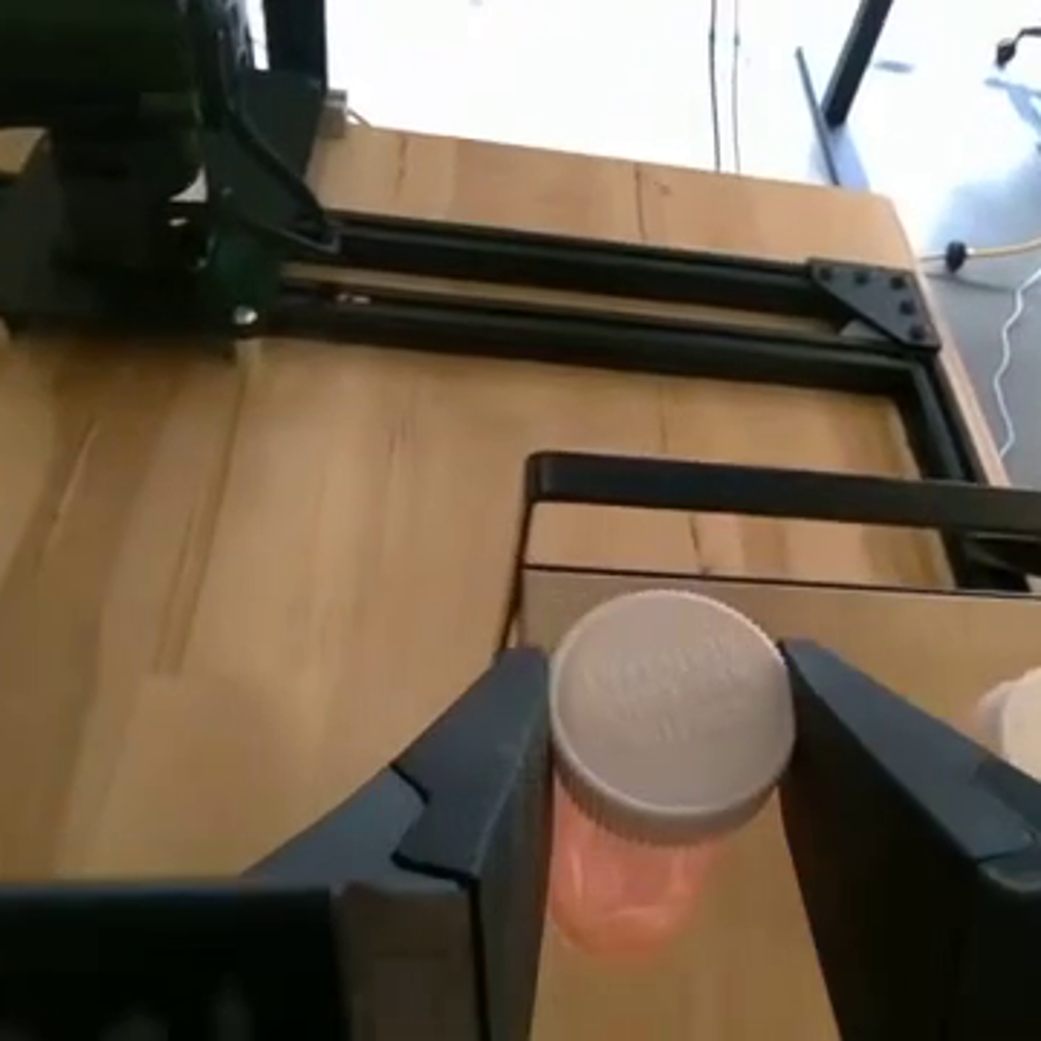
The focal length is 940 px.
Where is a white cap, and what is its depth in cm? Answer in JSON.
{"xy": [666, 680], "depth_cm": 9.6}
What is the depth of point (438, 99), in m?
2.165
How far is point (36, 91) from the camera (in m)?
0.334
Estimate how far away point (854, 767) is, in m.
0.078
